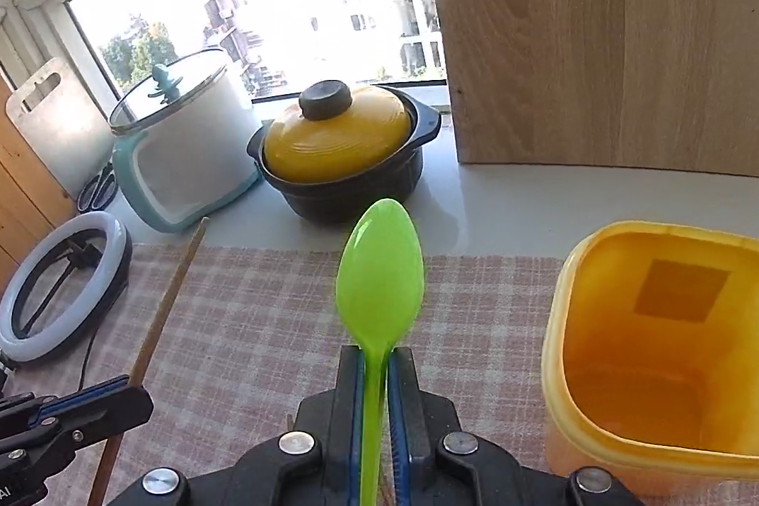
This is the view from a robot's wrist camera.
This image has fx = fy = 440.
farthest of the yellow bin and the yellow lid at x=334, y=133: The yellow lid.
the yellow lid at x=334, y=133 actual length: 14.3 centimetres.
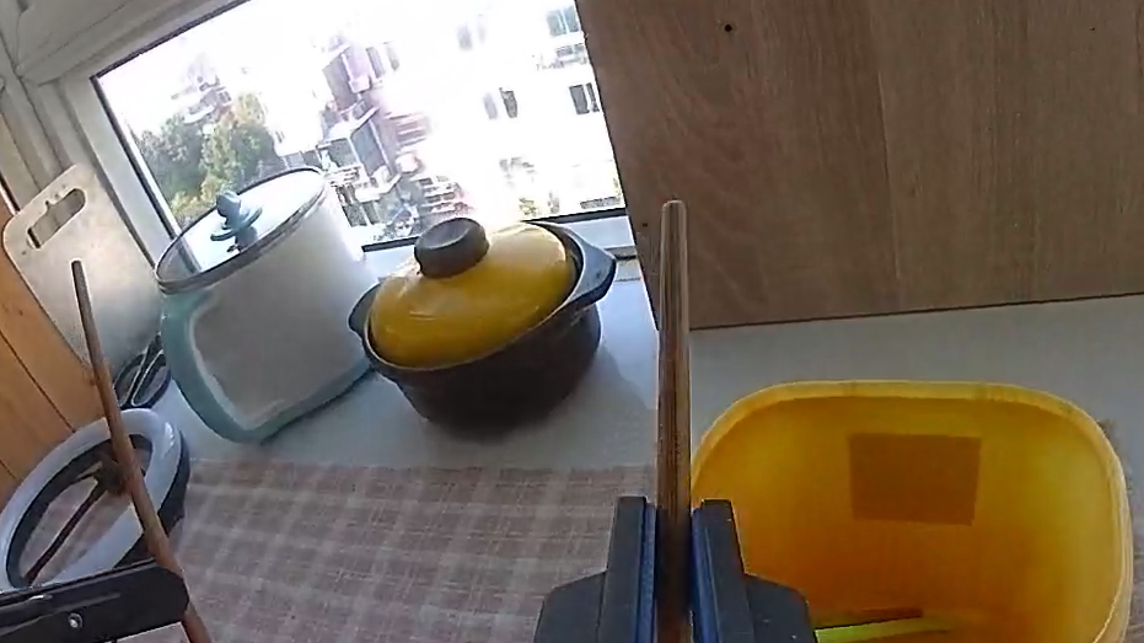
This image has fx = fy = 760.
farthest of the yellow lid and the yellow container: The yellow lid.
